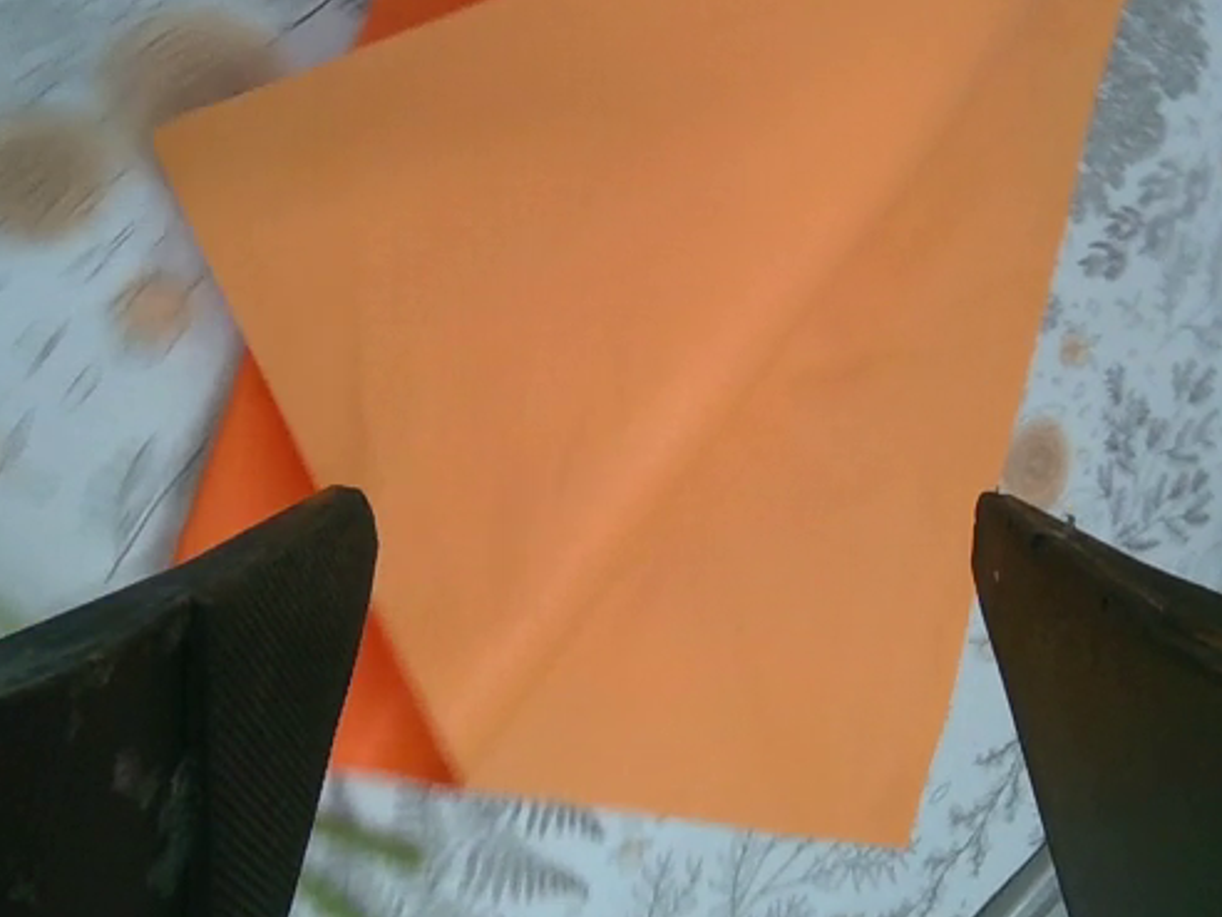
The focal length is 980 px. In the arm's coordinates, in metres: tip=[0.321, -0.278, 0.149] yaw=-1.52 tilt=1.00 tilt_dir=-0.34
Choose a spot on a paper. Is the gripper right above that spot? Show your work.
Paper: at (696, 361)
Where the gripper would land: (447, 471)
Error right in the image ≈ 0.068 m
Error up in the image ≈ 0.029 m
Image right, in the arm's axes = (cos(yaw), sin(yaw)) = (cos(-1.52), sin(-1.52)) = (0.051, -0.999)
Image up, in the arm's axes = (-sin(yaw), cos(yaw)) = (0.999, 0.051)
Move = error right * image right + error up * image up = 0.068 * (0.051, -0.999) + 0.029 * (0.999, 0.051) = (0.032, -0.066) m
Target = tip + move = (0.321, -0.278) + (0.032, -0.066) = (0.353, -0.344) m
Distance to move = sqrt(0.032^2 + (-0.066)^2) = 0.073 m
Lined up (within 0.02 m)? 0.073 >= 0.02, so no
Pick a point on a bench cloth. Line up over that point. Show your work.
Bench cloth: at (26, 88)
Where the gripper would land: (447, 471)
Error right in the image ≈ -0.093 m
Error up in the image ≈ 0.088 m
Image right, in the arm's axes = (cos(yaw), sin(yaw)) = (cos(-1.52), sin(-1.52)) = (0.051, -0.999)
Image up, in the arm's axes = (-sin(yaw), cos(yaw)) = (0.999, 0.051)
Move = error right * image right + error up * image up = -0.093 * (0.051, -0.999) + 0.088 * (0.999, 0.051) = (0.083, 0.097) m
Target = tip + move = (0.321, -0.278) + (0.083, 0.097) = (0.404, -0.181) m
Distance to move = sqrt(0.083^2 + 0.097^2) = 0.128 m
Lined up to begin with (within 0.02 m)? 0.128 >= 0.02, so no
